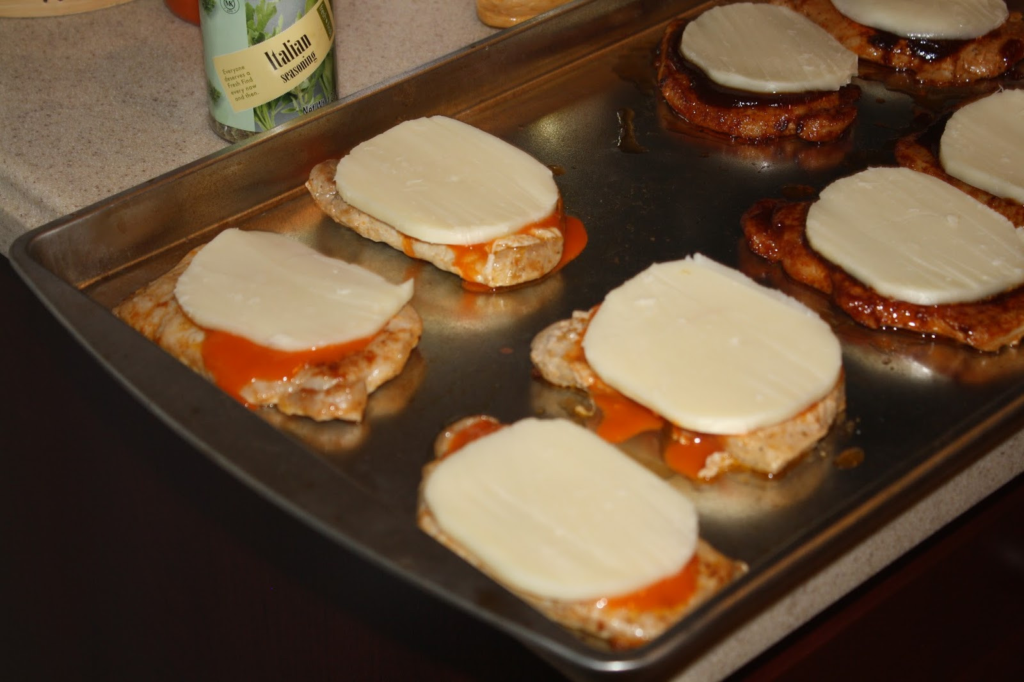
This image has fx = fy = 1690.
<question>What's your best estimate of how long the white cheese slice @ x=562, y=511 is?</question>
<answer>8.5 centimeters</answer>
<question>Depth of the pork chop @ x=292, y=391 from the viewer?</question>
<answer>57.9 centimeters</answer>
